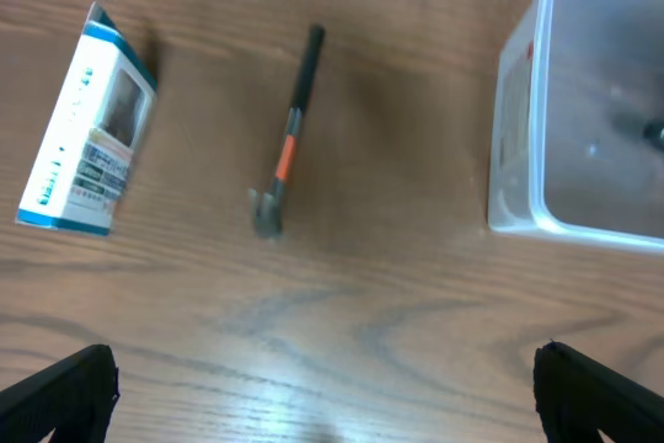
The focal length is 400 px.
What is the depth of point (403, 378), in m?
0.307
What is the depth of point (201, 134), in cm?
32.8
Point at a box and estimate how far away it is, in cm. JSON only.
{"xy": [76, 185], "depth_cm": 25.1}
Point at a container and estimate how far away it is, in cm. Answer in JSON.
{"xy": [587, 188], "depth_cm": 33.1}
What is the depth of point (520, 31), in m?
0.294
